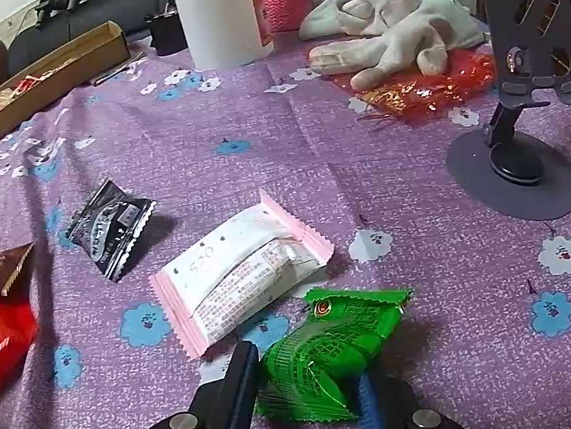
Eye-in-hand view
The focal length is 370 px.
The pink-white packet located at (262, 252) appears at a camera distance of 5.7 inches.
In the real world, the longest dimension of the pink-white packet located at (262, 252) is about 2.7 inches.
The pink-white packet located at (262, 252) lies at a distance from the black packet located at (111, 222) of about 3.4 inches.
